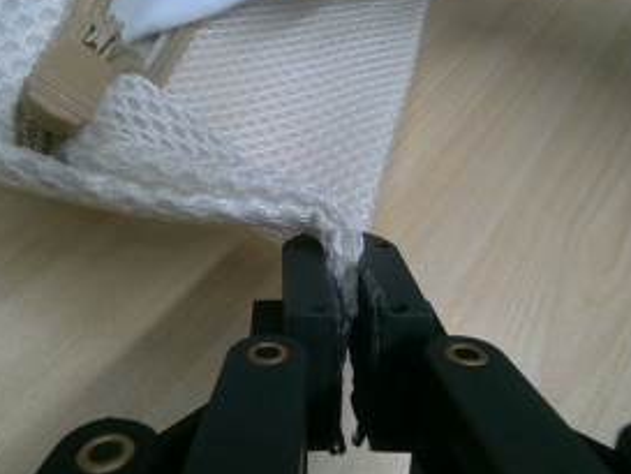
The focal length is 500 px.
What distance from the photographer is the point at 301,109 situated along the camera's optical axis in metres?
0.155

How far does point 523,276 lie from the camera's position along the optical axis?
0.156m

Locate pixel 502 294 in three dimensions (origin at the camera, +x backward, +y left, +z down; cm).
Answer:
(-15.0, -5.5, 1.7)

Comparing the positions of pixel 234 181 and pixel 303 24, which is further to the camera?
pixel 303 24

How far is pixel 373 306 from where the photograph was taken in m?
0.080

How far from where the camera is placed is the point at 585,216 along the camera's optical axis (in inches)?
6.91

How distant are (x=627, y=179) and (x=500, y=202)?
62 millimetres

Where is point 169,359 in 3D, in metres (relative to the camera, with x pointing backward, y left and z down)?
(-0.113, 0.033, 0.028)

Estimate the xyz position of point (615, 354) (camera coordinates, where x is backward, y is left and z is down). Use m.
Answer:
(-0.153, -0.090, 0.035)

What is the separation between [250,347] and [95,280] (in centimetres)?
6.2

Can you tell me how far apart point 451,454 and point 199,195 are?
6.0 centimetres

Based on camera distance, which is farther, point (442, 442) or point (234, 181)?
point (234, 181)

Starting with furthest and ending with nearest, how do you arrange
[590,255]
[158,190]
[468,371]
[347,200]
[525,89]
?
[525,89]
[590,255]
[347,200]
[158,190]
[468,371]

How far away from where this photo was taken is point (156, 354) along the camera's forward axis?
113 millimetres

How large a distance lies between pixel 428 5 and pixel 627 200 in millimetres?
105

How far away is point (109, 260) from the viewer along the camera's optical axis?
0.119m

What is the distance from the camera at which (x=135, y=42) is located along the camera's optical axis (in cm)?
14.8

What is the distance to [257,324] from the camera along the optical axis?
3.37 inches

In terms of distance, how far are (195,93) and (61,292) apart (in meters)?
0.069

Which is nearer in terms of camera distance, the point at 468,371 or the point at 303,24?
the point at 468,371

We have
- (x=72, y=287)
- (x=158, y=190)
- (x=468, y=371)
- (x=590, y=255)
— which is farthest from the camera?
(x=590, y=255)

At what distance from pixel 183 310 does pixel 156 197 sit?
0.038 metres

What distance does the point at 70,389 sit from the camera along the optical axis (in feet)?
0.342
